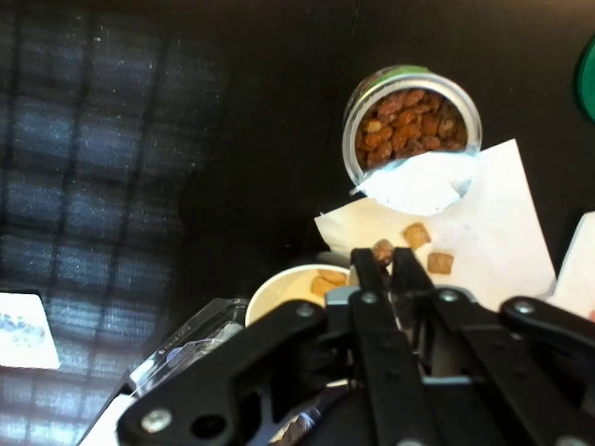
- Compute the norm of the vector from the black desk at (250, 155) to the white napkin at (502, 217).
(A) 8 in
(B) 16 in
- (A)
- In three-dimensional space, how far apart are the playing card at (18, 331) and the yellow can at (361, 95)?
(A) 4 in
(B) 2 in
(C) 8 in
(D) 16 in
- (D)
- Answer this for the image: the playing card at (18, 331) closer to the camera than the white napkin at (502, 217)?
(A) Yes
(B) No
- (B)
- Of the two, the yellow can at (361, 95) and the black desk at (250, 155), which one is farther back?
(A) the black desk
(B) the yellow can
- (A)
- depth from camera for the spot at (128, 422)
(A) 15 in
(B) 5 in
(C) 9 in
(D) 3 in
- (D)
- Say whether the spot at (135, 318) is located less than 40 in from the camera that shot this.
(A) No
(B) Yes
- (B)
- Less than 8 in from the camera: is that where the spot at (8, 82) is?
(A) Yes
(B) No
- (B)
